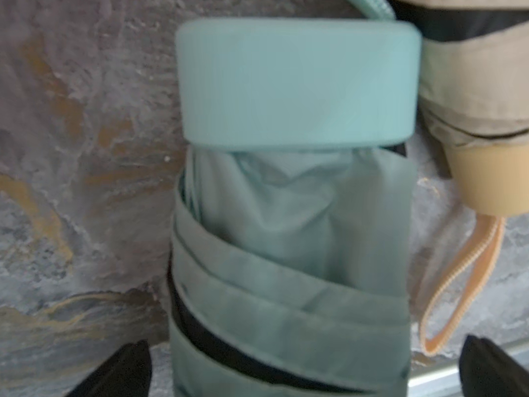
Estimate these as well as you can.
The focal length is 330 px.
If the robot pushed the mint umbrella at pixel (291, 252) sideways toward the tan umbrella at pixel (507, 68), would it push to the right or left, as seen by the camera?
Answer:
right
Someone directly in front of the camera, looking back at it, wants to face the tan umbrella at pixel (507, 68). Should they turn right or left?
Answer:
left
